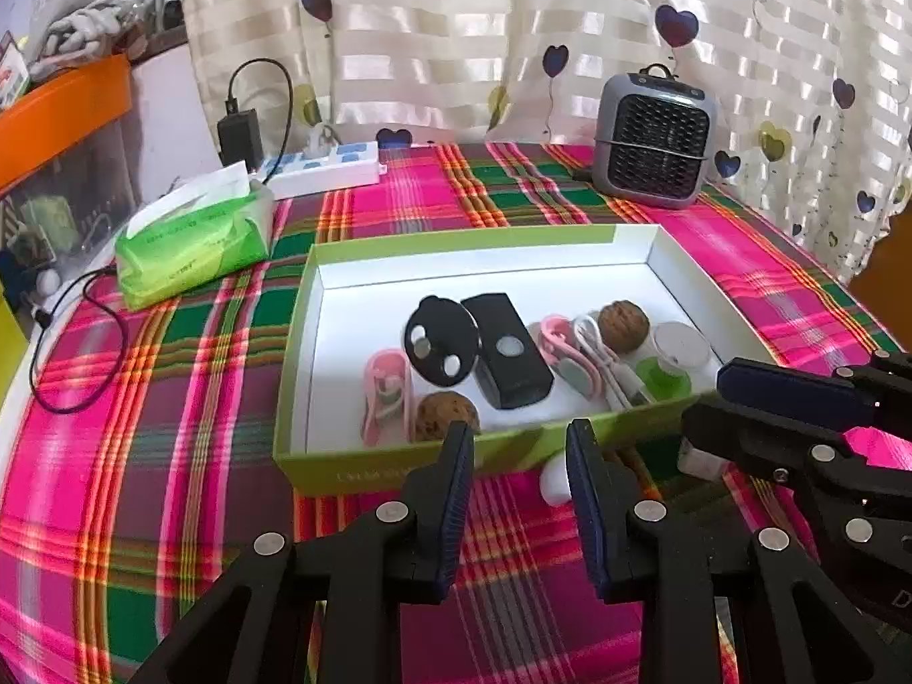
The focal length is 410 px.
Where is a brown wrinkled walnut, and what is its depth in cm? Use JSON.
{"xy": [624, 323], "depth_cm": 22.4}
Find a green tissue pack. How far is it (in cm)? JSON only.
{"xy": [211, 227], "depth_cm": 24.1}
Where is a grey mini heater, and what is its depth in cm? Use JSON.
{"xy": [653, 124], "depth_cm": 34.5}
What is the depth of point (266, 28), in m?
0.30
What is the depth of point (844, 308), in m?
0.31
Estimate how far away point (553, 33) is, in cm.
40.1
